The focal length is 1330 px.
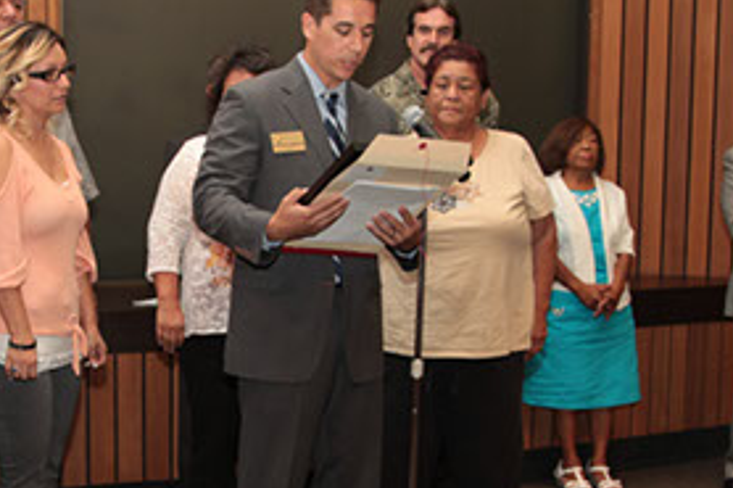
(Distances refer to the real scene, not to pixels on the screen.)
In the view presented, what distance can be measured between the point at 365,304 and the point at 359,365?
0.48 feet

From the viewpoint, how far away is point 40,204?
9.91 ft

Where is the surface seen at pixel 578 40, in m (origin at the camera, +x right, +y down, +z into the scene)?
(0.95, -0.91, 6.33)

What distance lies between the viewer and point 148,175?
5230mm

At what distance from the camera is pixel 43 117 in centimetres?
309

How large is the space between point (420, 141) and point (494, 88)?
3.41 meters

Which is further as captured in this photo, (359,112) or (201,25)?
(201,25)

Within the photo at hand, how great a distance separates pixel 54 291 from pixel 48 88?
472 millimetres

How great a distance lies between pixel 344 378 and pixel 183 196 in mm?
1018

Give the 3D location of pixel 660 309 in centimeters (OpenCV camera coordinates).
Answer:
(122, 29, 581)

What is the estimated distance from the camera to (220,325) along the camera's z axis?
12.7 ft

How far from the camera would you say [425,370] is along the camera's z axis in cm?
402

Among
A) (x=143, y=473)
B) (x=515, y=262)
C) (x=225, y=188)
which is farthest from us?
(x=143, y=473)

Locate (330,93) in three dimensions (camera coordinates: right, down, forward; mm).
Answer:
(-88, -352, 3181)

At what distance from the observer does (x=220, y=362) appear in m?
3.92

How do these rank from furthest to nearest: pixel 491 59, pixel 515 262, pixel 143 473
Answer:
pixel 491 59 → pixel 143 473 → pixel 515 262

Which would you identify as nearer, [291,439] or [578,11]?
[291,439]

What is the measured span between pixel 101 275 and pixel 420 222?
2448mm

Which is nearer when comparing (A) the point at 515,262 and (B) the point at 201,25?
(A) the point at 515,262

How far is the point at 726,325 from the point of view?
6.31 metres

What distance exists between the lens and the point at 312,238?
2.93 meters

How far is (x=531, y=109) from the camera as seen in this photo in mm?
6214

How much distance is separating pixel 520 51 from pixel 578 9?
0.37m
